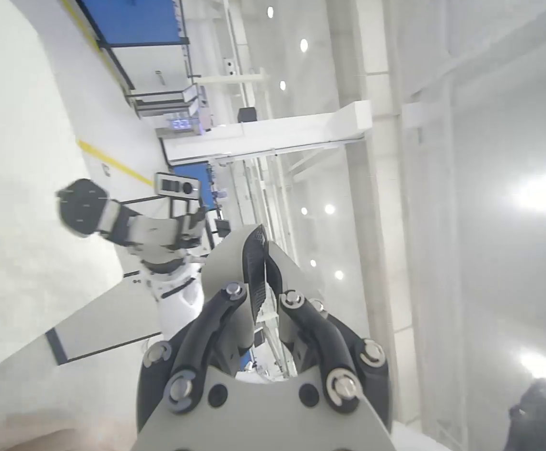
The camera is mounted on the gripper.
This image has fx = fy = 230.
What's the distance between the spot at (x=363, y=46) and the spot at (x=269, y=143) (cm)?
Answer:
Just about 149.6 centimeters.
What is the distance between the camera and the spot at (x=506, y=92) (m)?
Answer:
1.908 meters, roughly.
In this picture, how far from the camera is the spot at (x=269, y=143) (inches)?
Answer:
About 121.6 inches from the camera.
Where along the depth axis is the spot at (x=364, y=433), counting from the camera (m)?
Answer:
Roughly 0.050 meters from the viewpoint.
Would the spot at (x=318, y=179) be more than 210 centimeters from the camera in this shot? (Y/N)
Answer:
Y
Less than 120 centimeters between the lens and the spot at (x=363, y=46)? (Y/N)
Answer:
N
